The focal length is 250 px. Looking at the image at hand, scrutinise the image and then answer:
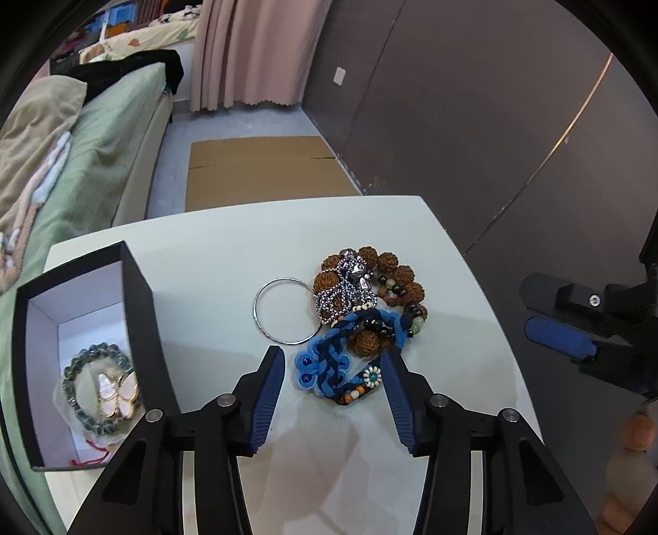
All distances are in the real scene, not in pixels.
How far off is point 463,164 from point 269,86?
48.70 inches

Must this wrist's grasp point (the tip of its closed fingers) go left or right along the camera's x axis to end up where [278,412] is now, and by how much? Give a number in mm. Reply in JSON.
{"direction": "left", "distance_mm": 32}

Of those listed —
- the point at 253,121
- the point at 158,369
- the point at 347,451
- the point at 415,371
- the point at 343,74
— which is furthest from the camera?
the point at 253,121

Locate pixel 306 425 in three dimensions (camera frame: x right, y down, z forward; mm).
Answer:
(-15, 86, 139)

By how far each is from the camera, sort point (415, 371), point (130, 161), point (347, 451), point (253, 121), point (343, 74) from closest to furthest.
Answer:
1. point (347, 451)
2. point (415, 371)
3. point (130, 161)
4. point (343, 74)
5. point (253, 121)

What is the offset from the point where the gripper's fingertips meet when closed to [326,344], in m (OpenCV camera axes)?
(-0.003, 0.000, 0.017)

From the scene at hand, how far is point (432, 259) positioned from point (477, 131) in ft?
1.631

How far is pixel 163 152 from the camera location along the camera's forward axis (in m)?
0.855

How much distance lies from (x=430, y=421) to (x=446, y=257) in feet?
0.692

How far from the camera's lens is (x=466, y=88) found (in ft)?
1.422

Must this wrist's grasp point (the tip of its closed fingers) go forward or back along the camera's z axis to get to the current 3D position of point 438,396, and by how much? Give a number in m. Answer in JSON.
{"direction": "back", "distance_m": 0.056}

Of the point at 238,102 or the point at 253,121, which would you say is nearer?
the point at 253,121

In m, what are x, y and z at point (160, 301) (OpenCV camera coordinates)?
(-0.122, 0.011, 0.151)

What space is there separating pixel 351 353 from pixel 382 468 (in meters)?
0.085

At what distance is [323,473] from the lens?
12.4 cm

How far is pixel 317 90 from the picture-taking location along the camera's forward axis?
111.9cm

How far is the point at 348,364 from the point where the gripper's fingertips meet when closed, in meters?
0.034

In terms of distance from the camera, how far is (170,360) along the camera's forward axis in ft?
0.441

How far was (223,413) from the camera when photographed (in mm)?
67

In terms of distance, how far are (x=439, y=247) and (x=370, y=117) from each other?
0.828 m

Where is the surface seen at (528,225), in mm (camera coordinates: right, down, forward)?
(431, -132, 419)

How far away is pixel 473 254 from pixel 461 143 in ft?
0.973

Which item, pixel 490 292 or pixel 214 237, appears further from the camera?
pixel 490 292

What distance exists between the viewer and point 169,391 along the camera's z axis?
117mm

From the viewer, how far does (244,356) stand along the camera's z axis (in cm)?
15.1

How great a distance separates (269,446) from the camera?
0.413 feet

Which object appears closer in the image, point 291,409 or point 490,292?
point 291,409
